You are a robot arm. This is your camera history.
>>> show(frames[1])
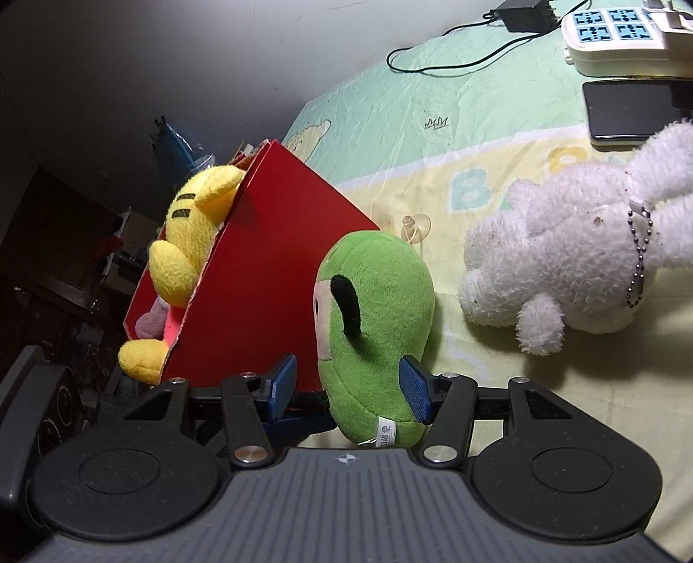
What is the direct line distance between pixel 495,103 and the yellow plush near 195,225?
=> 279 mm
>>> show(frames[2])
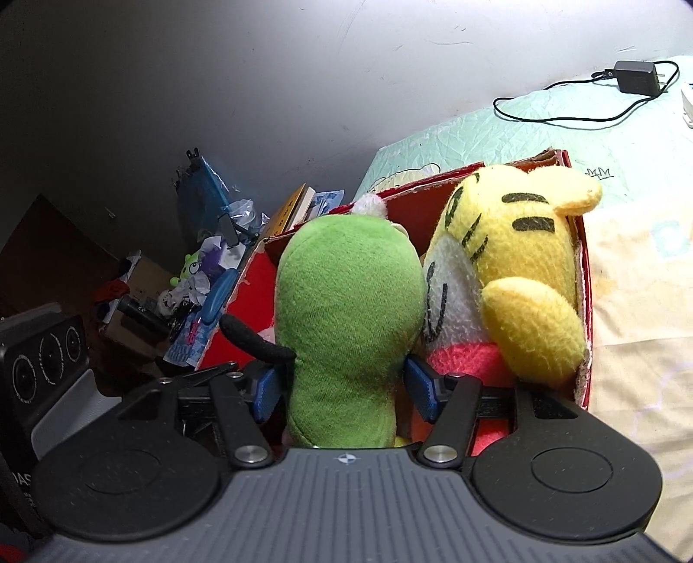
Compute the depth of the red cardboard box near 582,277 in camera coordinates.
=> 97 mm
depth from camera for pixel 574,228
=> 107 mm
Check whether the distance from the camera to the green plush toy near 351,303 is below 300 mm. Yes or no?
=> yes
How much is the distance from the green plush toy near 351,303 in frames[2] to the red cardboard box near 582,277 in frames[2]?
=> 88 mm
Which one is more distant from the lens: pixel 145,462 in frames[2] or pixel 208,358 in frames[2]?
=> pixel 208,358 in frames[2]
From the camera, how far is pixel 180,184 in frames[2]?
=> 892 mm
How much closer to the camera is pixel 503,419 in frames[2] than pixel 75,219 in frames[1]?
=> 1773 mm
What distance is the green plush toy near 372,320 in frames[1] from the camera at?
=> 167 mm
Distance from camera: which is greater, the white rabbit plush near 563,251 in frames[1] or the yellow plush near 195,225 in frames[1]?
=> the yellow plush
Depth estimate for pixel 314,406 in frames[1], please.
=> 174 mm
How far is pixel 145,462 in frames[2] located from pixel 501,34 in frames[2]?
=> 574 mm
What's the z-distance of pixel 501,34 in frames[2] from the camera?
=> 342 mm
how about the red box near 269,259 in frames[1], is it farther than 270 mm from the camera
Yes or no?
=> no
